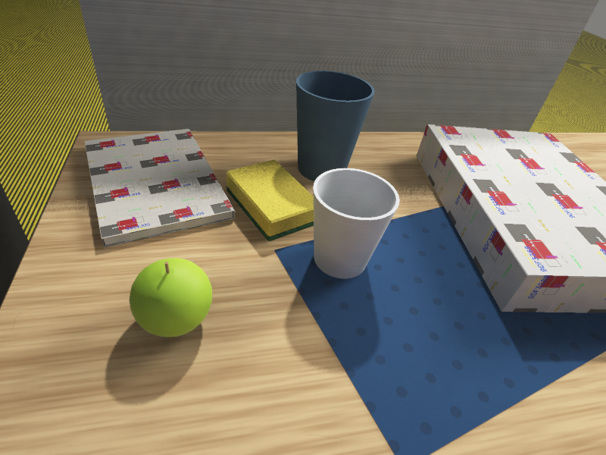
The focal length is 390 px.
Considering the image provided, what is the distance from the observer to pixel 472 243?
0.420 metres

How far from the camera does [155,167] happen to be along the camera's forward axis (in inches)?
18.28

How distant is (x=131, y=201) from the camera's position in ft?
1.353

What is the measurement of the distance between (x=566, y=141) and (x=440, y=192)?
354 mm

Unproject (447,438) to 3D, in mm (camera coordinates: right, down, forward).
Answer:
(102, 149, 274)

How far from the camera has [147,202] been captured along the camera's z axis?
41.3 cm

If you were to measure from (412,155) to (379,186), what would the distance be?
0.793 feet

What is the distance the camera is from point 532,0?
73.2 centimetres

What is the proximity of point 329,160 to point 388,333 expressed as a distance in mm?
224

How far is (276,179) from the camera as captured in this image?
1.462 feet

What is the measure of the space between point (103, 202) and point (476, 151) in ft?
1.464

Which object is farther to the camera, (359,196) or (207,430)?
(359,196)

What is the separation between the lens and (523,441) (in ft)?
0.915

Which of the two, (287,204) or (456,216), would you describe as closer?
(287,204)

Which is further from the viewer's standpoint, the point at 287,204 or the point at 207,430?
the point at 287,204

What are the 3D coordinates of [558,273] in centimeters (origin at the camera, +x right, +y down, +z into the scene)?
(22.4, 4.0, 34.0)

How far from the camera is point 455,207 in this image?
18.05 inches

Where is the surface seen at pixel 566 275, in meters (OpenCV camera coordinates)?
(0.230, 0.042, 0.339)

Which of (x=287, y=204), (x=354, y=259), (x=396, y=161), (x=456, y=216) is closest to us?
(x=354, y=259)

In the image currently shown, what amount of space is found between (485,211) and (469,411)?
7.84 inches

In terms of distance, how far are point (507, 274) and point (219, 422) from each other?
0.915ft

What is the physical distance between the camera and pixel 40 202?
55.42 inches

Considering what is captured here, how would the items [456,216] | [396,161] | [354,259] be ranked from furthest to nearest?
[396,161] > [456,216] > [354,259]
